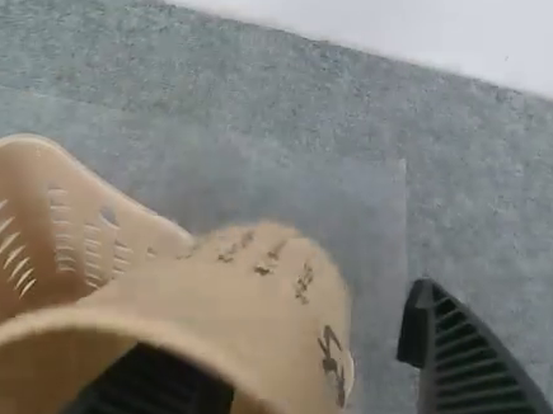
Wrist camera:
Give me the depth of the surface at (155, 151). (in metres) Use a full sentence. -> Looking through the camera, the surface at (155, 151) is about 0.400 m away.
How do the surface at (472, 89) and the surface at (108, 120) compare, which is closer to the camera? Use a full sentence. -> Between the surface at (108, 120) and the surface at (472, 89), the nearer to the camera turns out to be the surface at (108, 120).
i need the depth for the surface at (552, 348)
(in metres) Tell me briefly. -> The surface at (552, 348) sits 0.414 m from the camera.
